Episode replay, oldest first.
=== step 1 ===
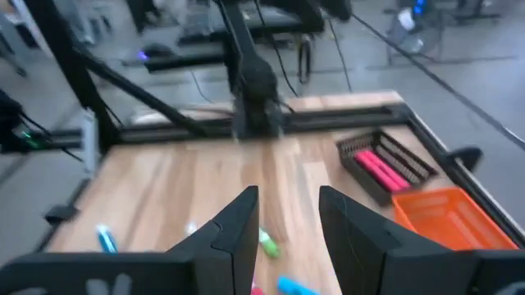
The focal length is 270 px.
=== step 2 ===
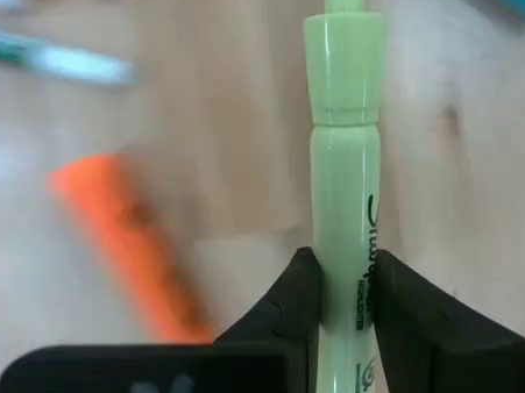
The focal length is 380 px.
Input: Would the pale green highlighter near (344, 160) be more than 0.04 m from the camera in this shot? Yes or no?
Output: Yes.
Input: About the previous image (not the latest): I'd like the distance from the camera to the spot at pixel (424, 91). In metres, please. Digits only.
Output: 2.51
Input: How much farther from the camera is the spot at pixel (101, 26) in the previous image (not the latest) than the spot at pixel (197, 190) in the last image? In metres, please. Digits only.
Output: 2.87
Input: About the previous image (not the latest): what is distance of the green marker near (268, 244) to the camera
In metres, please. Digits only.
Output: 0.40
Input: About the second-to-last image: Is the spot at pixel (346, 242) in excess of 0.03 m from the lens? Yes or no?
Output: Yes.
